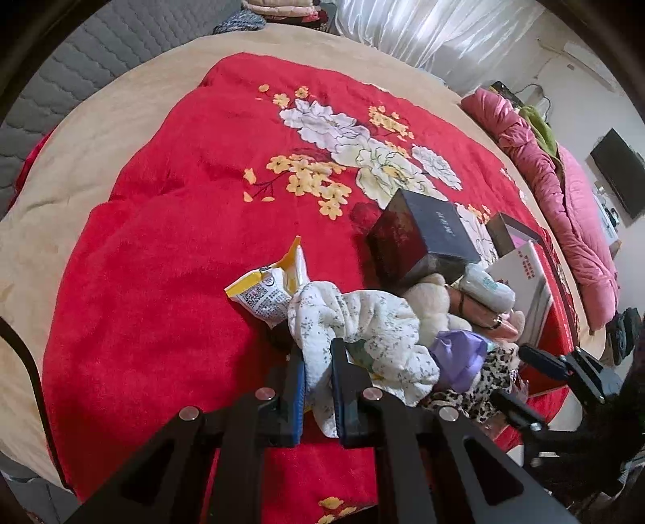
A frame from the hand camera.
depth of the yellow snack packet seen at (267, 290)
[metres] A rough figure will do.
Its depth is about 0.16m.

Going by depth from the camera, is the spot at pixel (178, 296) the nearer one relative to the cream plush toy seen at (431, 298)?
Yes

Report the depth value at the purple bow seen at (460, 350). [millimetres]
About 150mm from the camera.

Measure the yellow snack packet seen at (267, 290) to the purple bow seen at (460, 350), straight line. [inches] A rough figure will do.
Roughly 5in.

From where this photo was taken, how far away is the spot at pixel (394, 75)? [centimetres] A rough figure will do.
About 69cm from the camera.

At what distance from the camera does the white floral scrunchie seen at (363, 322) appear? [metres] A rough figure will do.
0.14m from the camera.

